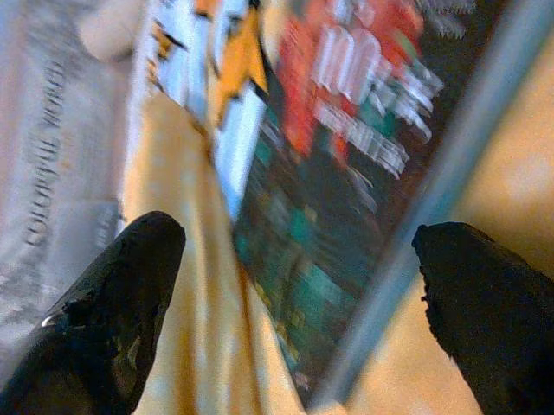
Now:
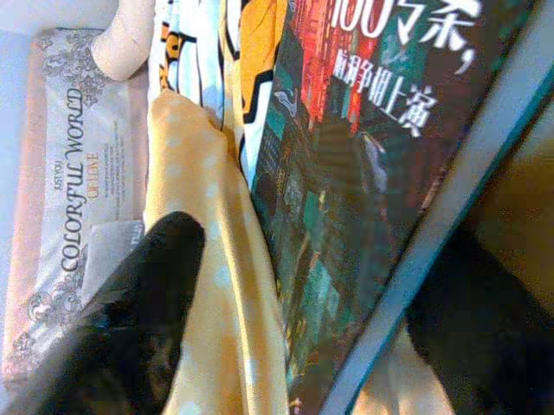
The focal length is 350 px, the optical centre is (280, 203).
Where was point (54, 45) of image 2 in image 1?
[38, 16]
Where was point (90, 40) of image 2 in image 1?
[78, 16]
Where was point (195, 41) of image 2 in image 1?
[186, 50]
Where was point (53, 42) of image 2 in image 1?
[38, 13]
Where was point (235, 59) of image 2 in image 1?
[218, 79]
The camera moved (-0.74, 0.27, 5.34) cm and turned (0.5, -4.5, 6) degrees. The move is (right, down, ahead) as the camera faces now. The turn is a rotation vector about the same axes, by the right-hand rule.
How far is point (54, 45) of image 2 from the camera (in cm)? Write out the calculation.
In image 1: (38, 16)
Lens distortion: small
Corrected for the turn = (38, 16) rotated by (-0.5, 4.5, -6) degrees = (61, 53)
Parallax in y = 53 - 45 = 8 px, too small to triangulate
Estimated depth ≈ 106.2 cm
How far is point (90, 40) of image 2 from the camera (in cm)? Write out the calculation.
In image 1: (78, 16)
Lens distortion: small
Corrected for the turn = (78, 16) rotated by (-0.5, 4.5, -6) degrees = (97, 47)
Parallax in x = 97 - 90 = 7 px, too small to triangulate
Estimated depth ≈ 110.2 cm
